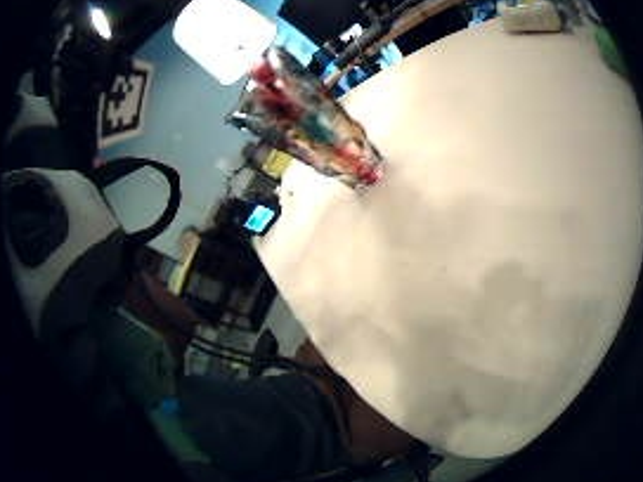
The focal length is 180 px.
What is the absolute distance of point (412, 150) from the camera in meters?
0.230

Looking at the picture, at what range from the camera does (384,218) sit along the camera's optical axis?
0.778ft

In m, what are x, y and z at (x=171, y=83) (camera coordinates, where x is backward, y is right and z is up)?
(-0.916, -1.405, 1.337)

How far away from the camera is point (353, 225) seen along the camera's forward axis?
28.1cm

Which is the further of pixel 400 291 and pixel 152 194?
pixel 152 194

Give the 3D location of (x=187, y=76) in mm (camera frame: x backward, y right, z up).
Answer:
(-951, -1251, 1415)

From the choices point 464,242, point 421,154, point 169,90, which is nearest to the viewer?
point 464,242

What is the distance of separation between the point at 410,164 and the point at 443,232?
11.6cm

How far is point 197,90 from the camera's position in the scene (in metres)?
1.073

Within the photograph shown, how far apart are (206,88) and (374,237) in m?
1.964

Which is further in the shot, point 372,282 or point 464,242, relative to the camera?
point 372,282

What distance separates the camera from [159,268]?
1691 mm

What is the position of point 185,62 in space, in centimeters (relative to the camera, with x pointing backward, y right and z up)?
(-85.8, -128.2, 154.3)

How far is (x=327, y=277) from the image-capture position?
11.34 inches

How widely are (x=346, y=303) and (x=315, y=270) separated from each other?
9.4 cm

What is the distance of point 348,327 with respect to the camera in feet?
0.726

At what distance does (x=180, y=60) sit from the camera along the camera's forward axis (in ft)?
2.698

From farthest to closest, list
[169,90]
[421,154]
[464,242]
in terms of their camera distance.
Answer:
[169,90] > [421,154] > [464,242]

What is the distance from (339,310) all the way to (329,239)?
120 mm

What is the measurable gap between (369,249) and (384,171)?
125 mm

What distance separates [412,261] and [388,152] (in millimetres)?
186

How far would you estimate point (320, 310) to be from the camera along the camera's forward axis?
0.893 ft

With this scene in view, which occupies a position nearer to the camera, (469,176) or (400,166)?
(469,176)
